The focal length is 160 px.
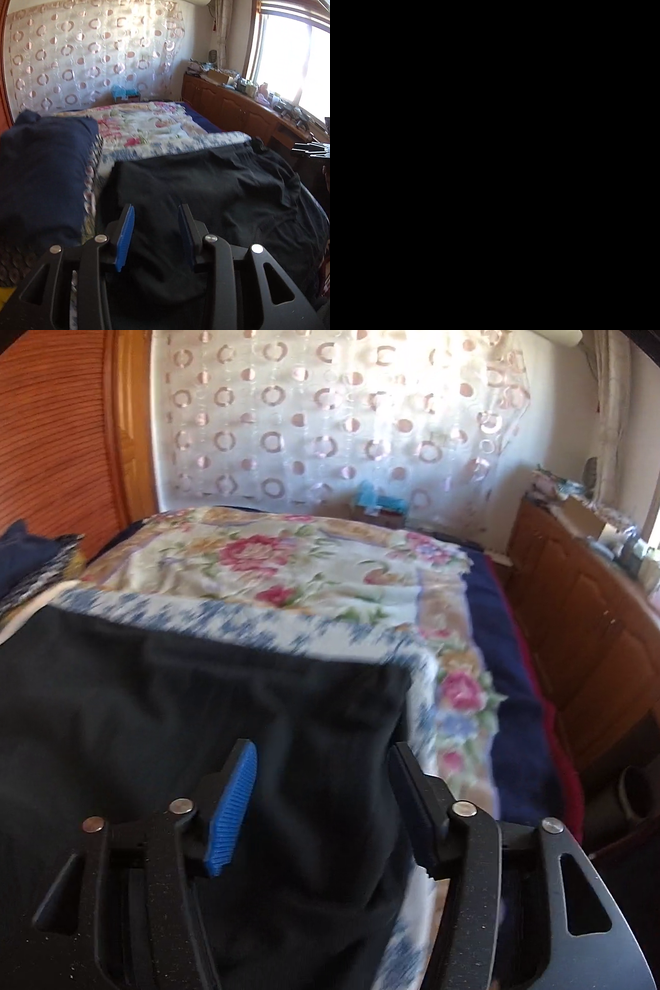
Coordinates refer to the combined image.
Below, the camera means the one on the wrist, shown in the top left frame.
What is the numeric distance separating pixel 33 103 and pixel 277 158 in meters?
2.242

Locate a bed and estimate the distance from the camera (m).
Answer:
(164,127), 1.052 m

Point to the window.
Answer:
(311, 55)

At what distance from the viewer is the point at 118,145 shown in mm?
827

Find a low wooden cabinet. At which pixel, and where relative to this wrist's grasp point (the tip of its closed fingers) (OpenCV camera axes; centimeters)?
[240,106], offset (79.0, -63.9, 126.5)

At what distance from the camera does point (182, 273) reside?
0.493ft

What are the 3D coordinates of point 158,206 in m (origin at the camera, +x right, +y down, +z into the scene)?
(-0.009, 0.061, 0.224)

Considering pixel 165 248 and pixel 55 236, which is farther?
pixel 165 248

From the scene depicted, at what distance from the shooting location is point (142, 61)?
1642 millimetres

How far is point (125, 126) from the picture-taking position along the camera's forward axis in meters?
1.005

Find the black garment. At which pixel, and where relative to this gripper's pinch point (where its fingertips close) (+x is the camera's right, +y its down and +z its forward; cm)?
[209,188], offset (9.0, 0.5, 14.9)

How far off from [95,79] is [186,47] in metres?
1.311

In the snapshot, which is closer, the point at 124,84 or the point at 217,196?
the point at 217,196

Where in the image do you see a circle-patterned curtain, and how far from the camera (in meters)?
(92, 58), 1.353 meters

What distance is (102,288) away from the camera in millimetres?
44

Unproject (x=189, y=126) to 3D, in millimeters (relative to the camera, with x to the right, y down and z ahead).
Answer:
(184, -281, 1110)

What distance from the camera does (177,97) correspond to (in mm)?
2226

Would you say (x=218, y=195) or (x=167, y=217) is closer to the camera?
(x=167, y=217)

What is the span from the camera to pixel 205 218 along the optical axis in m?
0.226

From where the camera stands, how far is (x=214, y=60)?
72.40 inches

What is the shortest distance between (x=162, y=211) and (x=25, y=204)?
17.4cm

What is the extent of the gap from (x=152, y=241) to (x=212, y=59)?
2.494 m
